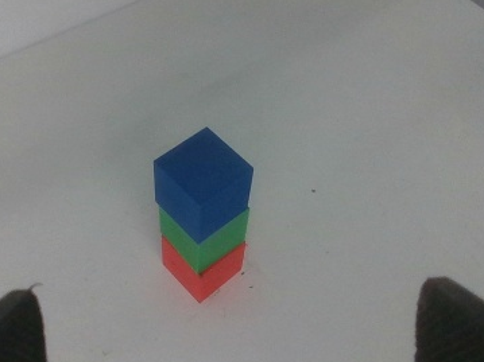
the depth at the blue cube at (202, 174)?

Estimated at 42.2 centimetres.

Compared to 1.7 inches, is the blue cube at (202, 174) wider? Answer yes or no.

Yes.

